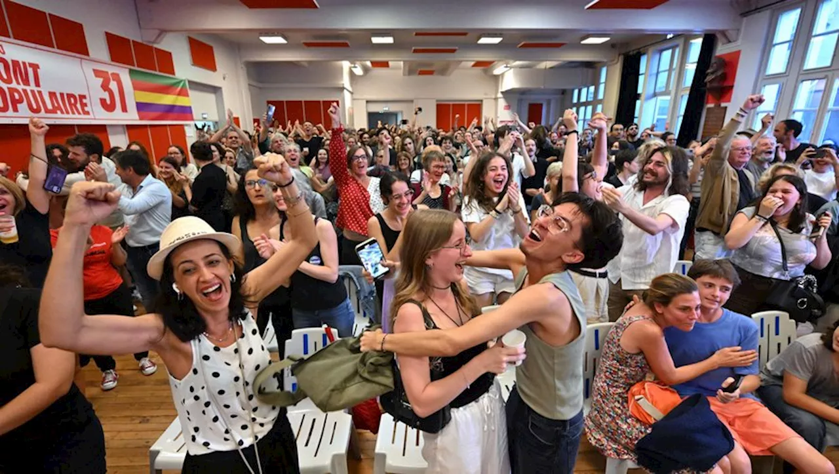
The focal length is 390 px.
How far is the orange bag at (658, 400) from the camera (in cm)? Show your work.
Edges: (633, 417), (669, 386)
Actual span ≈ 22.0 cm
Span in pixels = √((669 - 633)² + (417 - 386)²) = 48 px
Distance from the camera = focal length × actual span / span in pixels = 390 × 22.0 / 48 = 178.8 cm
